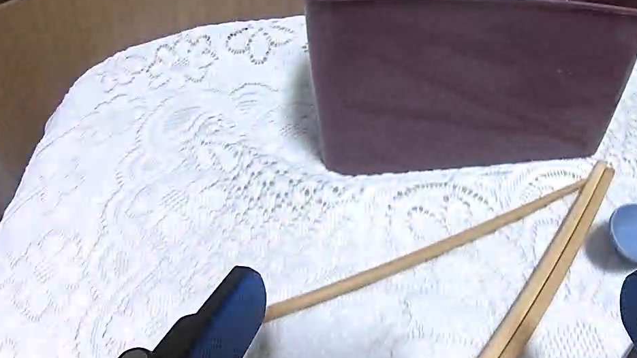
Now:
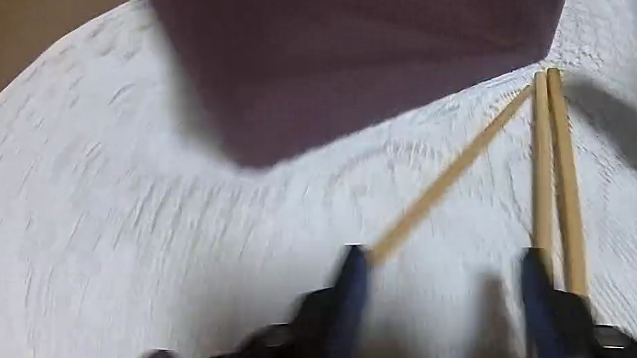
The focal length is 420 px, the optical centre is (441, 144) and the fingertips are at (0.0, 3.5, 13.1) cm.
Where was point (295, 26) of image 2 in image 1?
[407, 74]
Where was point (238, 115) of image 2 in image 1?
[340, 129]
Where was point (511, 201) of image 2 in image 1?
[530, 250]
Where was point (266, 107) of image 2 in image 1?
[368, 127]
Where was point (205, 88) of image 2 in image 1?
[323, 103]
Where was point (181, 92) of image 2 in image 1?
[298, 101]
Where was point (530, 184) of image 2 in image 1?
[547, 245]
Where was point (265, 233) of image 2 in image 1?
[335, 217]
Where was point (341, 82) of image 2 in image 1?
[428, 125]
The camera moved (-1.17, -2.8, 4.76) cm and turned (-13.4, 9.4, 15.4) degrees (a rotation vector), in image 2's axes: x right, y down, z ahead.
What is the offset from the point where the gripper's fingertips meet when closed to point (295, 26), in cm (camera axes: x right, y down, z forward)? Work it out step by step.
Same point in image 1: (407, 74)
Lens distortion: too large to triangulate
Estimated depth ≈ 12.9 cm
Right of the camera ≈ -4.8 cm
Down from the camera ≈ -3.9 cm
From the fingertips = (right, down, depth) - fingertips = (-4.8, -3.9, 12.9) - (0.0, 3.5, 13.1) = (-4.8, -7.4, -0.2) cm
Between the fingers? no
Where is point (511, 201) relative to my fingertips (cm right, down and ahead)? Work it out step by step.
Same point in image 1: (530, 250)
Lens distortion: small
Corrected for the turn = (530, 250) rotated by (13.4, -9.4, -15.4) degrees = (470, 132)
Disparity in y = 132 - 201 = -69 px
Pixels from centre = 132 - 144 = -12 px
Depth = (focal length · move down - pixels from centre · move ahead) / disparity = (420 · (-2.8) - (-12) · 4.76) / (-69) = (-1176 - (-57.12)) / (-69) = -1118.88 / (-69) = 16.2 cm
Right of the camera = (x - centre x) · depth / focal length = (511 - 441) · 16.2 / 420 = 2.7 cm
Down from the camera = (y - centre y) · depth / focal length = (201 - 144) · 16.2 / 420 = 2.2 cm
From the fingertips = (right, down, depth) - fingertips = (2.7, 2.2, 16.2) - (0.0, 3.5, 13.1) = (2.7, -1.3, 3.1) cm
Between the fingers? no
